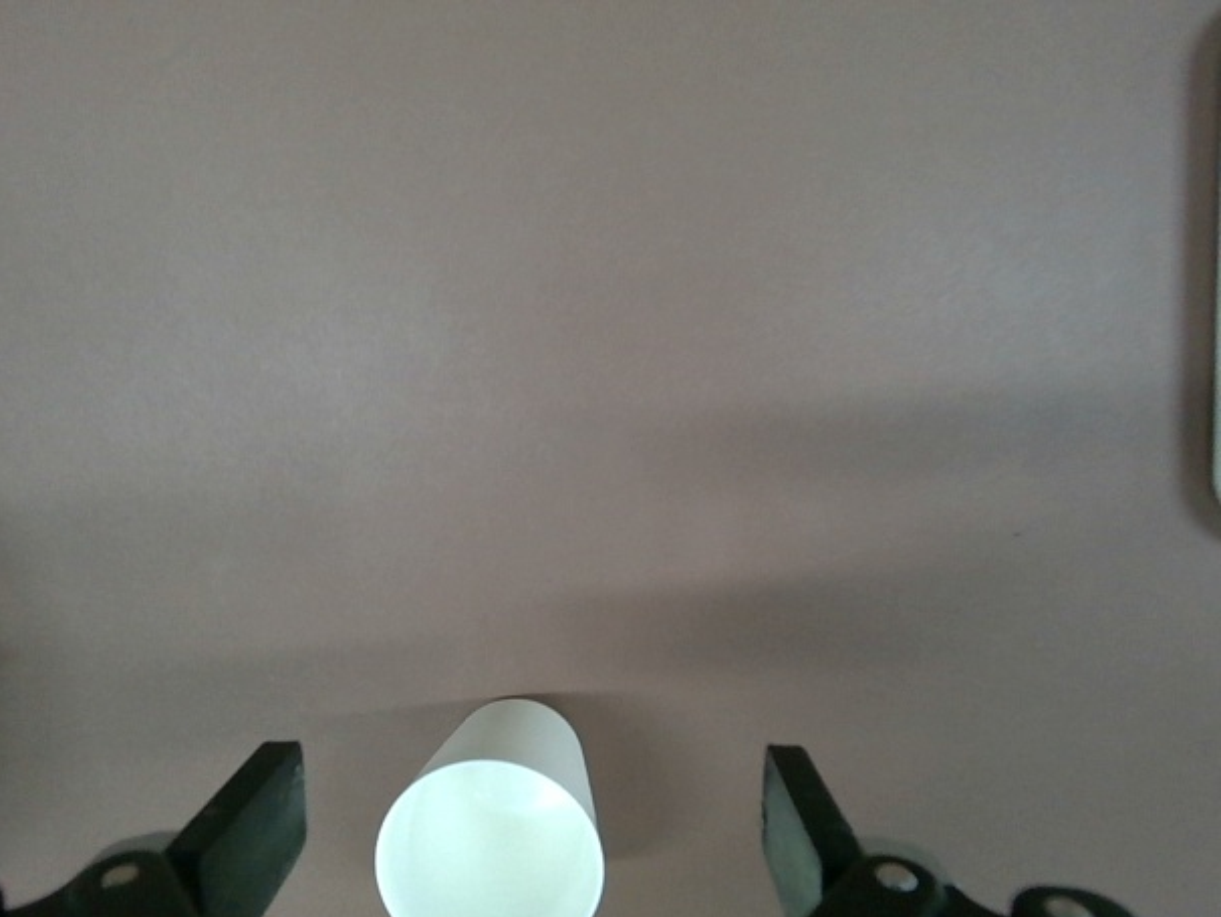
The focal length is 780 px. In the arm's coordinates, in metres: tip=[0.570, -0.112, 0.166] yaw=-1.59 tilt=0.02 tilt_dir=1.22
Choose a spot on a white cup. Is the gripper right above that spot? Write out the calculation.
White cup: pixel (490, 857)
Spot straight below the gripper: (565, 605)
Gap right in the picture ≈ -0.032 m
Gap up in the picture ≈ -0.100 m
Picture right, in the arm's axes = (cos(yaw), sin(yaw)) = (cos(-1.59), sin(-1.59)) = (-0.019, -1.000)
Picture up, in the arm's axes = (-sin(yaw), cos(yaw)) = (1.000, -0.019)
Move = gap right × picture right + gap up × picture up = -0.032 × (-0.019, -1.000) + (-0.100) × (1.000, -0.019) = (-0.099, 0.034) m
New position = tip + move = (0.570, -0.112) + (-0.099, 0.034) = (0.471, -0.078) m
Distance to move = √((-0.099)² + 0.034²) = 0.105 m
Lined up (within 0.02 m)? 0.105 ≥ 0.02, so no
